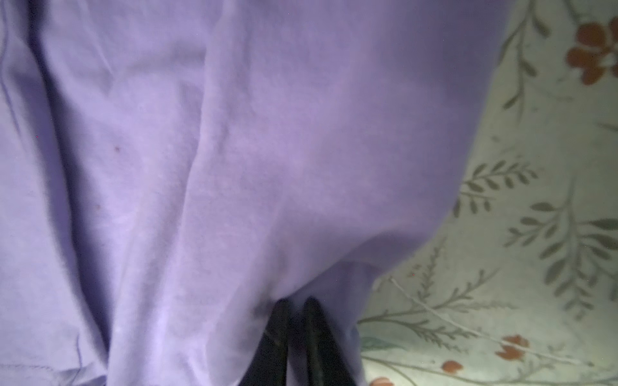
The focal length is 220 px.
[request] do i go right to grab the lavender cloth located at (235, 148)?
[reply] No.
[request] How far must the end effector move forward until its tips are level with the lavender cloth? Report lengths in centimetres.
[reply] 1.7
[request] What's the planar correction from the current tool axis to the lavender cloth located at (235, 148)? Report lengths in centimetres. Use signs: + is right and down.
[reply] [-2.2, -6.3]
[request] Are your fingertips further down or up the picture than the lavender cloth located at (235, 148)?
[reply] Down.
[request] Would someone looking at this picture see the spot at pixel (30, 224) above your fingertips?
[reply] Yes.
